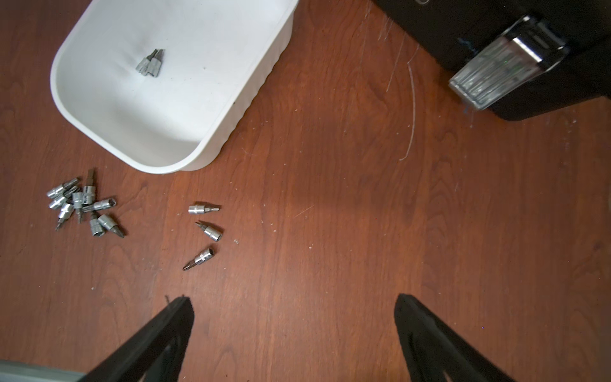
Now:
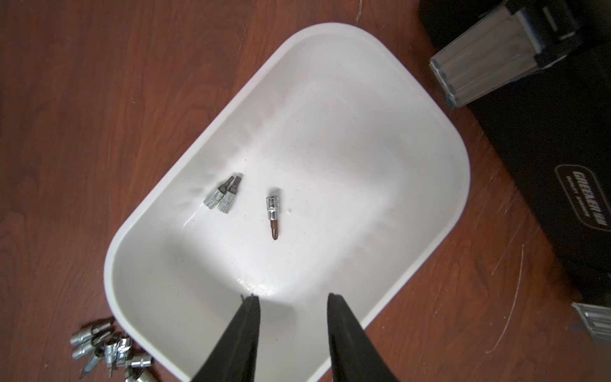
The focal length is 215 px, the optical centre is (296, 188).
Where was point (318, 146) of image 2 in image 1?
[220, 18]
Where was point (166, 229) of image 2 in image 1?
[110, 90]
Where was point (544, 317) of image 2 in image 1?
[446, 120]
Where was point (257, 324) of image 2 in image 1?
on the gripper
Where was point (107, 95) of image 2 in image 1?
[67, 16]
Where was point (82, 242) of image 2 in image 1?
[54, 120]
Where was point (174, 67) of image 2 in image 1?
out of view
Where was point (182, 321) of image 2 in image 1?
[118, 134]
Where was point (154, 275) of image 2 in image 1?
[97, 110]
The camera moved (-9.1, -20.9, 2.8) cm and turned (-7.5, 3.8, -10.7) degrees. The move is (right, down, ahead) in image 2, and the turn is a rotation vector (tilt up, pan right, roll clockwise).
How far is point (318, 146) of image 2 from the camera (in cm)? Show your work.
Match in image 1: (220, 18)
Lens distortion: small, but non-square pixels can throw off triangulation
Depth ≈ 20.4 cm
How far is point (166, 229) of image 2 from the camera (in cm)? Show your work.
Match in image 1: (110, 90)
Lens distortion: small, but non-square pixels can throw off triangulation
Depth ≈ 18.7 cm
